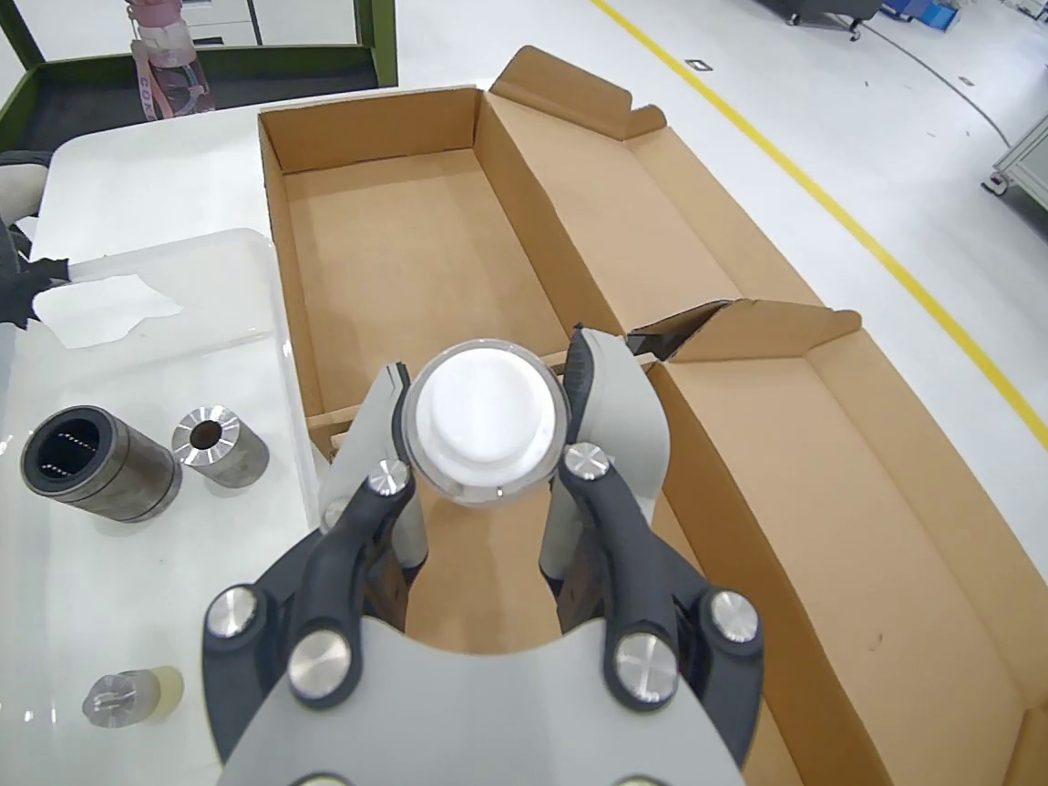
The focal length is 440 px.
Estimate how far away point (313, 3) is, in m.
1.539
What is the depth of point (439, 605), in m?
0.261
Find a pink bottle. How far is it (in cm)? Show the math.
Location: (171, 81)
Edge pixels: (133, 54), (192, 41)
Size in pixels = sqrt((192 - 133)^2 + (54 - 41)^2) = 60 px
True size ≈ 9.4 cm
Distance from the camera = focal length * true size / size in pixels = 440 * 9.4 / 60 = 68.9 cm
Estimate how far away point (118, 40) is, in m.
1.627
